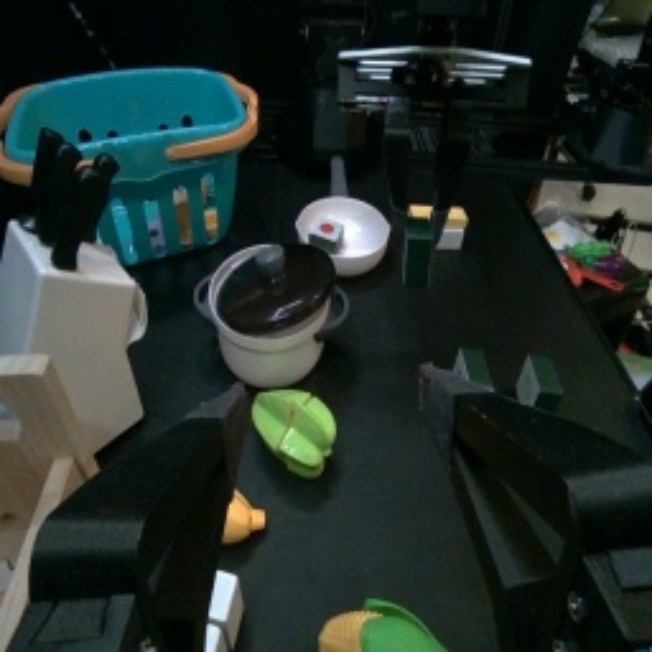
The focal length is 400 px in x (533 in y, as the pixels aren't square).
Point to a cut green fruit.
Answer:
(294, 429)

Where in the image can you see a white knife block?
[64,301]

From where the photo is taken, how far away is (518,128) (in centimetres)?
85.4

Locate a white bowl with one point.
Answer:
(345, 238)

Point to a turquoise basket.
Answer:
[141,141]
